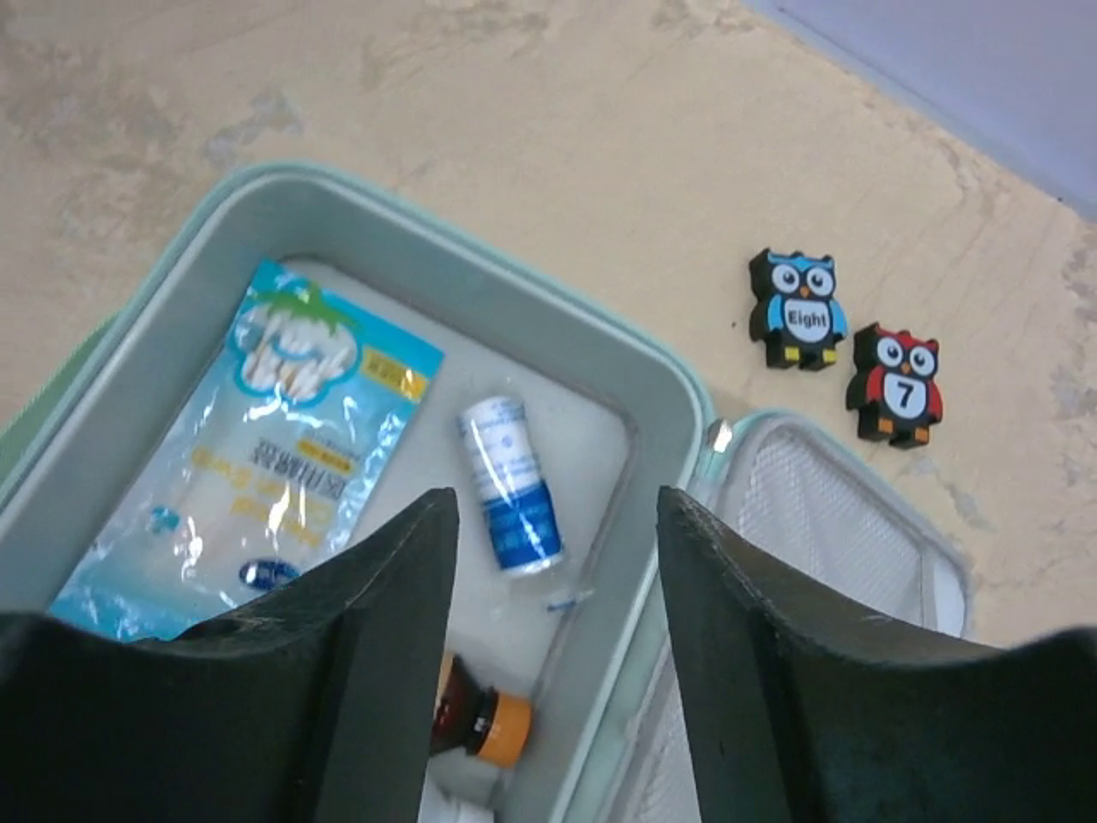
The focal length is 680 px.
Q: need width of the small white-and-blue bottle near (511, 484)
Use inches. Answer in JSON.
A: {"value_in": 1.2}
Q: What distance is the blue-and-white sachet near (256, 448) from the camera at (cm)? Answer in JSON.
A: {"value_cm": 29.5}
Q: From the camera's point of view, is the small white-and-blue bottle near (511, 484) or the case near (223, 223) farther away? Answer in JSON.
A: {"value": "small white-and-blue bottle"}
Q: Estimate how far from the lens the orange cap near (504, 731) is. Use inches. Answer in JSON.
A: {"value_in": 10.9}
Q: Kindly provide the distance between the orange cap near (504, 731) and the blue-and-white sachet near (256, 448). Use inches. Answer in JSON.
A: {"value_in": 6.4}
